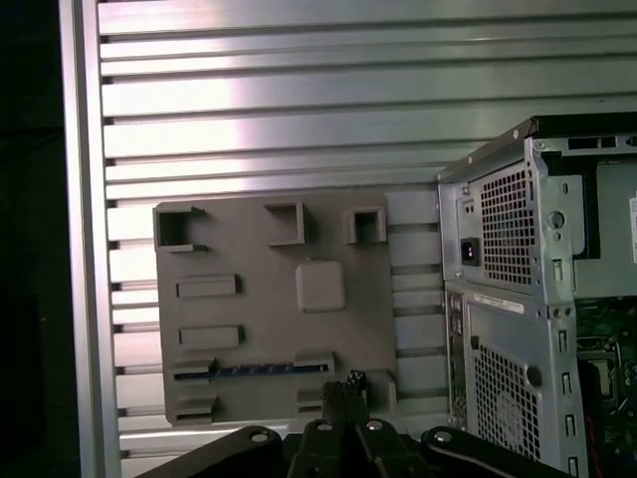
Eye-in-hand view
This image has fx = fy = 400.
Work out how far the grey tray seen at <259, 258> is from the camera's viewpoint. -> 0.367 m
Work out how far the spot at <103, 173> is from the camera's viewpoint. -> 0.374 m
Work out how far the spot at <336, 367> is from the camera's viewpoint. -> 0.368 m
Work out how far the spot at <46, 462> is from the camera's viewpoint. -> 1.157 m
Work out how far the spot at <290, 80> is from the camera's viewpoint. -> 0.378 m
